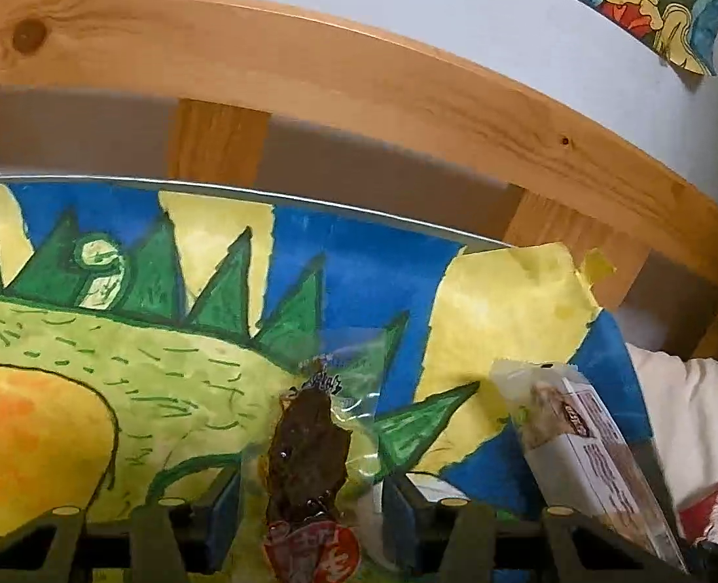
Between the red label near (315, 556) and the wooden bed rail near (243, 54), which is nearer the lens? Answer: the red label
what is distance of point (171, 158) to the camera
(Unit: meters) Roughly is fine. Answer: around 0.22 m
Report the depth value at point (277, 324). (Unit: meters) Roughly is fine. Answer: around 0.21 m
Estimate how far from the lens point (556, 334) is. (Unit: meters) Roughly is fine. Answer: around 0.25 m
Tell which is farther away: point (557, 42) or point (316, 571). Answer: point (557, 42)
